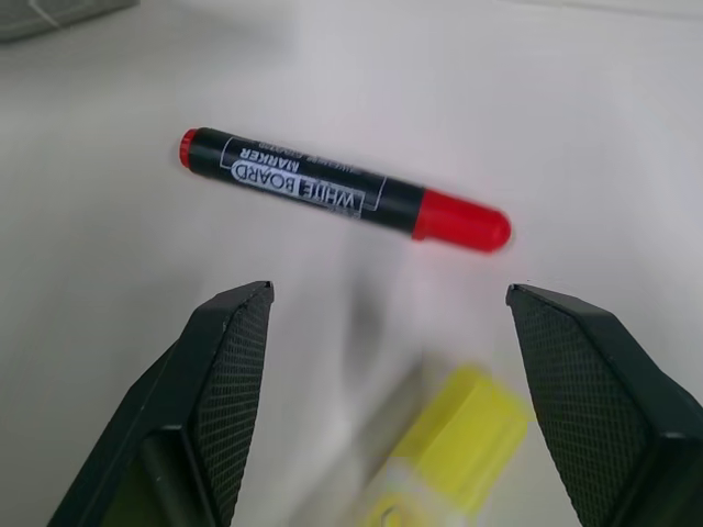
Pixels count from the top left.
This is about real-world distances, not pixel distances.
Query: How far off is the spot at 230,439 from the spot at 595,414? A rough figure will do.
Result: Best guess: 6 cm.
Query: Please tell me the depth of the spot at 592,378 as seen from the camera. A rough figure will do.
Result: Close to 7 cm.
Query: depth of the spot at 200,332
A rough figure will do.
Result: The spot at 200,332 sits about 7 cm away.
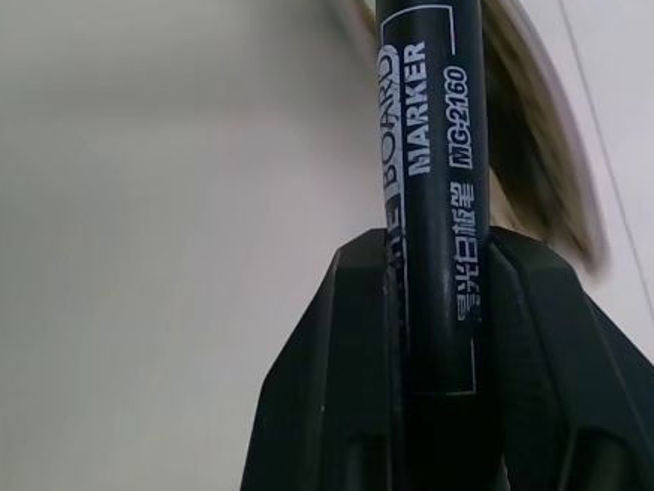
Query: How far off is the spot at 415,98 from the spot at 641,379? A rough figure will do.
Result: Best guess: 5 cm.
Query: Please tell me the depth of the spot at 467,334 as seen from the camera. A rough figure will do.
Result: Close to 8 cm.
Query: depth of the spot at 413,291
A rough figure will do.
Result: The spot at 413,291 sits about 8 cm away.
